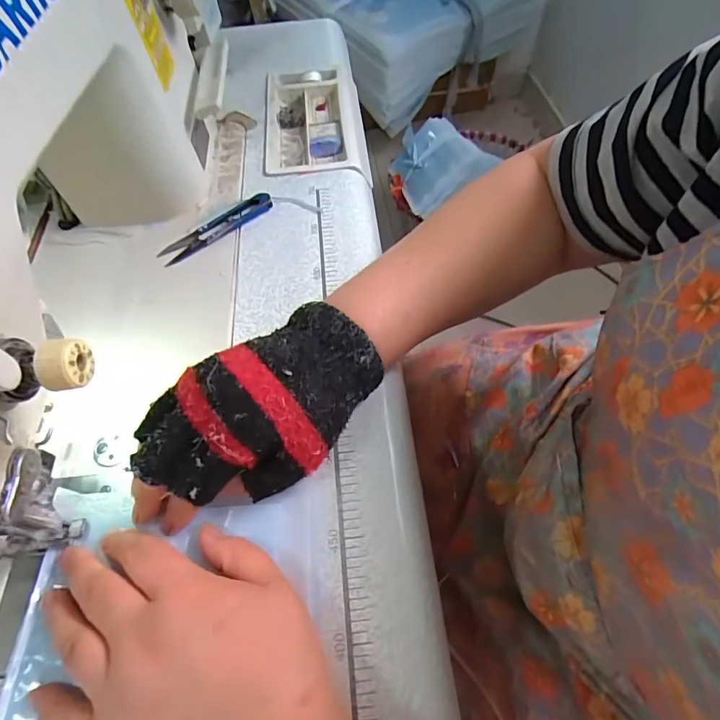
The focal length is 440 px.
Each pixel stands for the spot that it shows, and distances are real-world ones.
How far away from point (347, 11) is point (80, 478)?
1463mm

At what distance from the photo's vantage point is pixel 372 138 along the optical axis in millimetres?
1522

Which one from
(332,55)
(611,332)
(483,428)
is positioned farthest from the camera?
(332,55)

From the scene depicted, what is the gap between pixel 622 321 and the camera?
0.822 ft

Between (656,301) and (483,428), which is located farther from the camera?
(483,428)

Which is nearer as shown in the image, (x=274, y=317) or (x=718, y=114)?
(x=718, y=114)

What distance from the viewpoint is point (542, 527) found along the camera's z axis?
33.6cm

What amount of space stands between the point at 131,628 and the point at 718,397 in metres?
0.27

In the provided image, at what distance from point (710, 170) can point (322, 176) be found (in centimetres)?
29.9

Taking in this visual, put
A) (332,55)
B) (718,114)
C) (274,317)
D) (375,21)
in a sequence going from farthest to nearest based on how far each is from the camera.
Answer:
1. (375,21)
2. (332,55)
3. (274,317)
4. (718,114)

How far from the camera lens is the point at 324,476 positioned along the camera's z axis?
10.49 inches

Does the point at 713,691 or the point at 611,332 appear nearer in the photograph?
the point at 713,691

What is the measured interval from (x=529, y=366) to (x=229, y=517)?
326mm

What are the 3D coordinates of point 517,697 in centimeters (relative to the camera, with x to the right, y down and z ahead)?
(11.6, 24.8, 32.6)

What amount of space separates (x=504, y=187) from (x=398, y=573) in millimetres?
256

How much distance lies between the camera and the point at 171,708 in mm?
173

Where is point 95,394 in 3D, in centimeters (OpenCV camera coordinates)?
(-18.3, 2.4, 30.7)

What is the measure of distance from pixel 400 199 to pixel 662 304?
973 millimetres

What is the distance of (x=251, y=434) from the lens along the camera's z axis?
0.22 metres

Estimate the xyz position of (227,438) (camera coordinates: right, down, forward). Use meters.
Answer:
(-0.065, 0.039, 0.217)

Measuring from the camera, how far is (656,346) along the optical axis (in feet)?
0.72

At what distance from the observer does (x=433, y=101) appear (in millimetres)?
1538

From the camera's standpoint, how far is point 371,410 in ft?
0.96
